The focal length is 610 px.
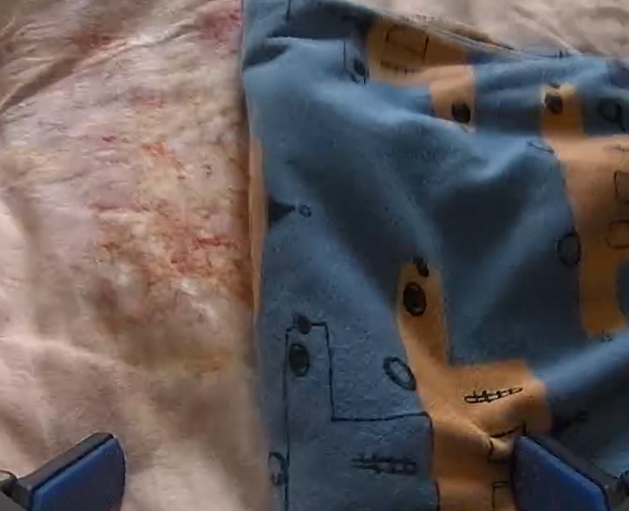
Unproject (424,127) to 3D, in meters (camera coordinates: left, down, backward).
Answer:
(-0.034, -0.040, -0.185)

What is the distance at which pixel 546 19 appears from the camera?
0.956ft

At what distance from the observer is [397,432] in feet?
0.455

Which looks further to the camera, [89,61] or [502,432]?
[89,61]

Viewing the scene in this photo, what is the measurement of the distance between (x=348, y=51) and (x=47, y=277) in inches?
5.12

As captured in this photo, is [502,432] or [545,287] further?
[545,287]

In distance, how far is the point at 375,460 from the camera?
5.38 inches

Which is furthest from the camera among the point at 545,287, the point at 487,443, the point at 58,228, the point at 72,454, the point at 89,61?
the point at 89,61

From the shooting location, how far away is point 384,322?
0.504 feet

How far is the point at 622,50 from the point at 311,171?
0.216 m

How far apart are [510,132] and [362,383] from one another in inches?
4.15

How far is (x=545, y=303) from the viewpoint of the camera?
0.165 meters

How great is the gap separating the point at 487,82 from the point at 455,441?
13.0 centimetres

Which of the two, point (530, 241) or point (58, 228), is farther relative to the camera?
point (58, 228)

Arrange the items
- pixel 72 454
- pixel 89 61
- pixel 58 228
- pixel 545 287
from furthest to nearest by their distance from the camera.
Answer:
1. pixel 89 61
2. pixel 58 228
3. pixel 545 287
4. pixel 72 454

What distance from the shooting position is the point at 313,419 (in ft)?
0.467

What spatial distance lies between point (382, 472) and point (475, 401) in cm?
3.1

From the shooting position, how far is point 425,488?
13.5 cm

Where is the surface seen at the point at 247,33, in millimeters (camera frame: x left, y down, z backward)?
(25, -83, -218)

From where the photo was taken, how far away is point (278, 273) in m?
0.157

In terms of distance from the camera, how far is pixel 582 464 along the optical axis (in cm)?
11.0

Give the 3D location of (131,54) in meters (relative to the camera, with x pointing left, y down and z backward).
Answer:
(0.082, -0.091, -0.257)

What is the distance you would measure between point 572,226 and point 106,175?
0.156 meters
